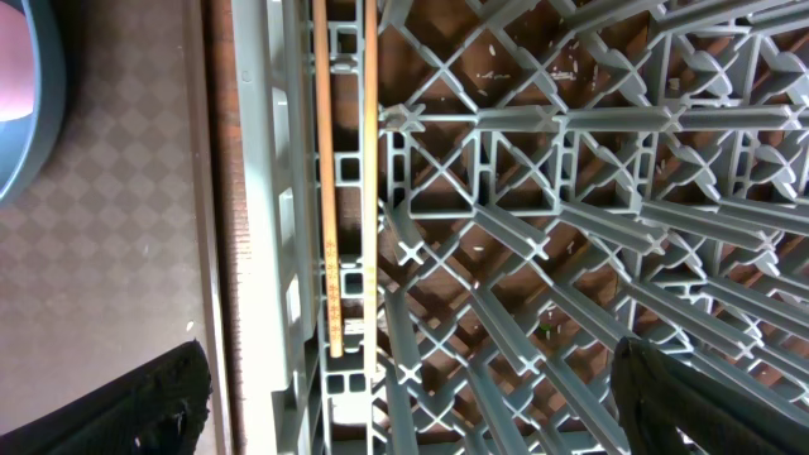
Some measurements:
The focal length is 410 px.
(1) How far must the jaws travel forward to reach the level of the blue plate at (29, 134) in cm?
Solution: 10.3
(2) side-to-side offset of the blue plate from fingertips
(Unit: cm) Count right as positive.
Solution: -16.1
